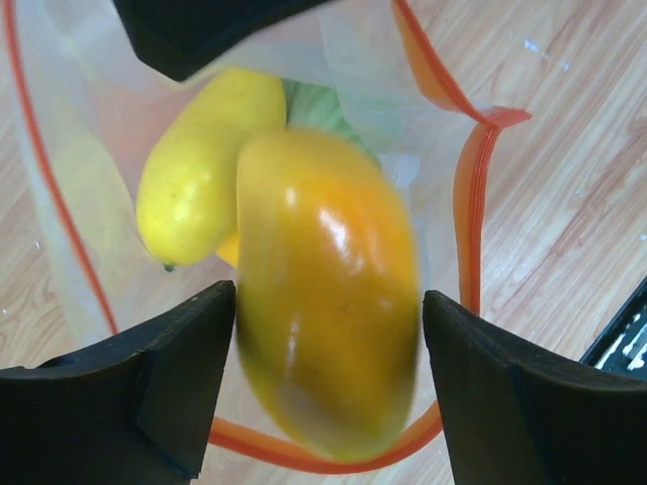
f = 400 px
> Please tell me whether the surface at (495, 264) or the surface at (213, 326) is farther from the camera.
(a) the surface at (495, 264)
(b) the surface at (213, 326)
a
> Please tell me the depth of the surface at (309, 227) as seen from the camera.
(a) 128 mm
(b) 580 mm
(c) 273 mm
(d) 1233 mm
a
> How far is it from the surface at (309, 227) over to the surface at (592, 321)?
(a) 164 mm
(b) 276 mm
b
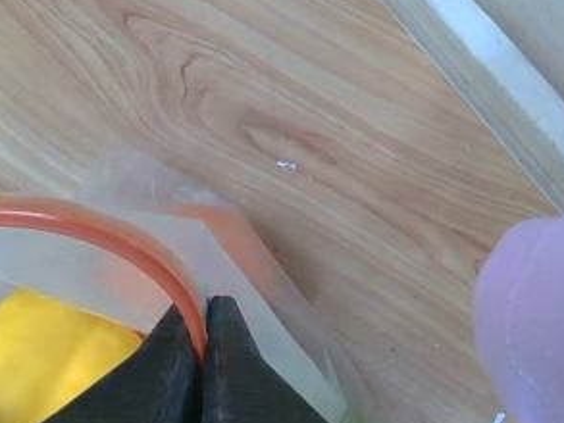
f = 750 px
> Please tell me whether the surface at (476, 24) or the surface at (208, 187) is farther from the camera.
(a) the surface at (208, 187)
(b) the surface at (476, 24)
a
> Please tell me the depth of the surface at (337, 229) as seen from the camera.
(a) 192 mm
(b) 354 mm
b
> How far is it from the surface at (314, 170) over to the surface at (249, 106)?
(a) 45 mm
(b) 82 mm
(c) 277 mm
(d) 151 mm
a
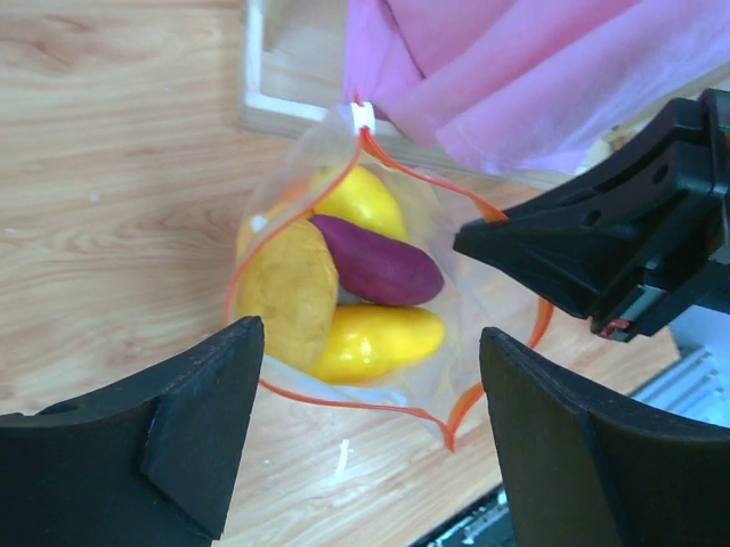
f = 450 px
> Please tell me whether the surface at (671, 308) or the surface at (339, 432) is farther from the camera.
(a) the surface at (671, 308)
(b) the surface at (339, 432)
b
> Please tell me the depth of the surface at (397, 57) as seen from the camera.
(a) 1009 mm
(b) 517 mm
b
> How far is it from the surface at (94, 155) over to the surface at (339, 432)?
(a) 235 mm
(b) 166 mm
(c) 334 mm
c
